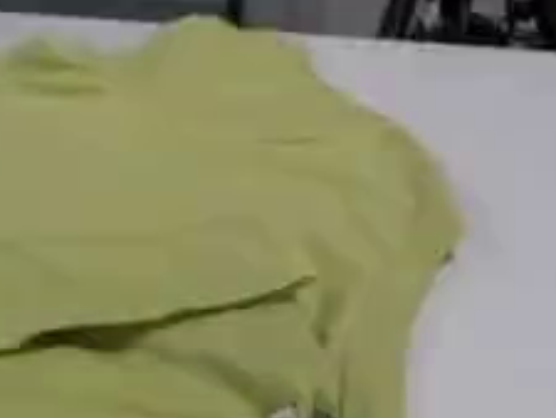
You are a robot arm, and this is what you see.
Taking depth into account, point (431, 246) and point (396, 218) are two centimetres apart.
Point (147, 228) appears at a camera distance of thirty-four centimetres.
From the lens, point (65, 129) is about forty-two centimetres away.
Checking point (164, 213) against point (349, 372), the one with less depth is point (349, 372).
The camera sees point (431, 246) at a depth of thirty-three centimetres.
